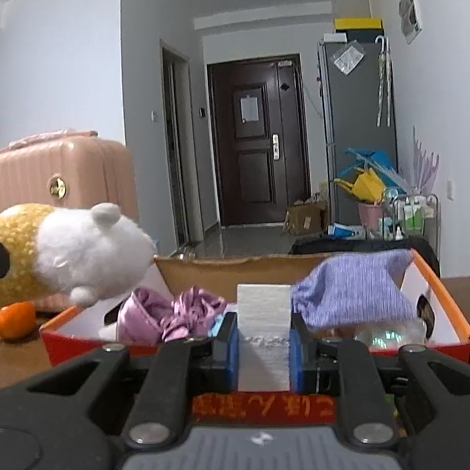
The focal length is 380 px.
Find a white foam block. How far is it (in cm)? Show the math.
Position in the image: (263, 306)
Edge pixels: (263, 284), (263, 391)
Apparent size = 391 − 284 = 107 px
True size ≈ 3.7 cm
Depth = focal length × true size / apparent size = 380 × 3.7 / 107 = 13.1 cm
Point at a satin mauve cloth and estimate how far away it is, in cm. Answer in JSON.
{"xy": [149, 318], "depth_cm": 27.6}
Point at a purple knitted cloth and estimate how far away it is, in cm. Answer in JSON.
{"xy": [351, 288], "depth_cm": 27.9}
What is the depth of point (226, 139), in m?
4.731
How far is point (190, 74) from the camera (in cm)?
401.9
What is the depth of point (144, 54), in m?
2.875
